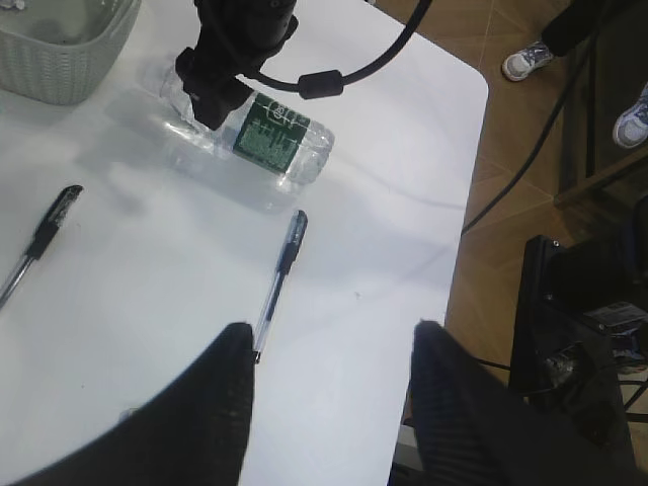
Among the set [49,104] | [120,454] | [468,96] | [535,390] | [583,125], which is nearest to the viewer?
[120,454]

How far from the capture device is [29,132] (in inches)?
16.37

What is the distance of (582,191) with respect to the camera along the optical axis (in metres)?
1.976

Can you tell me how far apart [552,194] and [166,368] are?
1.965 m

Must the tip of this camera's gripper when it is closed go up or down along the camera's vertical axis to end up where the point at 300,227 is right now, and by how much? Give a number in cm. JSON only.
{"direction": "up", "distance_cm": 3.1}

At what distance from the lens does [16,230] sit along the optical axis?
383mm

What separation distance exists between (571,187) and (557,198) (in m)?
0.103

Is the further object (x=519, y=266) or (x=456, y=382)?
(x=519, y=266)

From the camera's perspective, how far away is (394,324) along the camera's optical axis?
48.6 centimetres

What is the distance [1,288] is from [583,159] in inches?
89.32

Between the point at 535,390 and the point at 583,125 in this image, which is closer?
the point at 535,390

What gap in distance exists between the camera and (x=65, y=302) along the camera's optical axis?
1.236ft

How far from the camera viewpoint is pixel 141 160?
0.445m

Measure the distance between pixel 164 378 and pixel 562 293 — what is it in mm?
411

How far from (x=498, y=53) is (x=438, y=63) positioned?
188.7cm

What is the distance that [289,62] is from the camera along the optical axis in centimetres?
56.2

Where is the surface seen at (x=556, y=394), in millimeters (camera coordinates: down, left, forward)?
(167, -230, 501)

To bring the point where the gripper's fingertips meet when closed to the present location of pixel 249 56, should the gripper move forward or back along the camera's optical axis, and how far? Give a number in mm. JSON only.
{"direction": "forward", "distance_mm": 206}

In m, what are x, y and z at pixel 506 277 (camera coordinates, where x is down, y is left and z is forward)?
(0.181, -0.637, 1.752)

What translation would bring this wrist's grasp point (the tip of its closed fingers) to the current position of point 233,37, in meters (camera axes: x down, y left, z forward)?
(-0.152, 0.061, 0.199)

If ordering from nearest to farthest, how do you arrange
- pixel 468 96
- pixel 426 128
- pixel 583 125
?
pixel 426 128
pixel 468 96
pixel 583 125

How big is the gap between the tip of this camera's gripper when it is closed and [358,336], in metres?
0.353

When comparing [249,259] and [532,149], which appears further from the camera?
[532,149]

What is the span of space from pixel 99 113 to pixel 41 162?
0.223ft

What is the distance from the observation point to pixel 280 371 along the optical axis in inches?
16.61

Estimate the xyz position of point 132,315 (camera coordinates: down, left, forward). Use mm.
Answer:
(70, 151, 392)

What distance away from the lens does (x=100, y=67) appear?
16.38 inches
